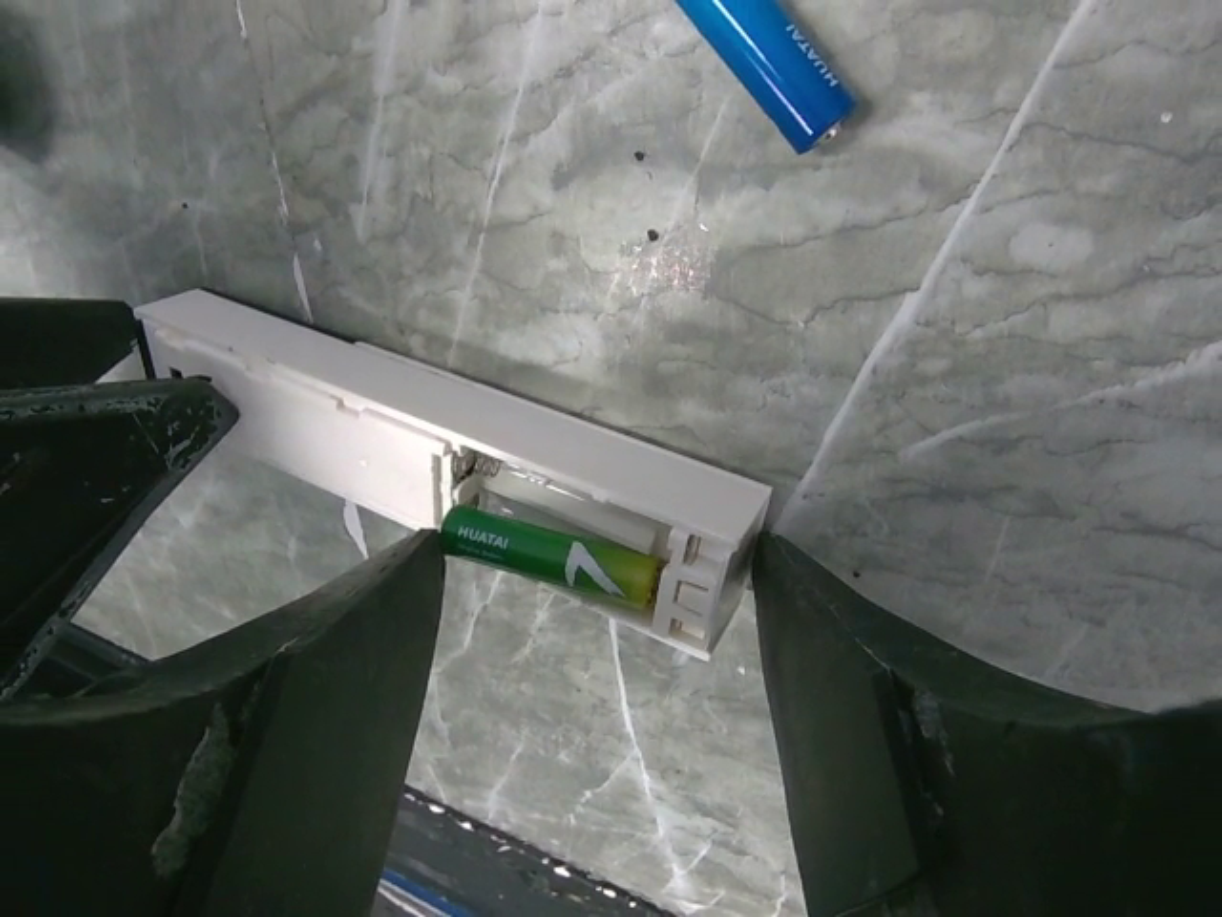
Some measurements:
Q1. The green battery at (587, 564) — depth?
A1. The depth is 13.8 centimetres.

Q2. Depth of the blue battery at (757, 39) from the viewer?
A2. I'd estimate 10.2 centimetres.

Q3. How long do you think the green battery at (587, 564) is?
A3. It measures roughly 4.2 centimetres.

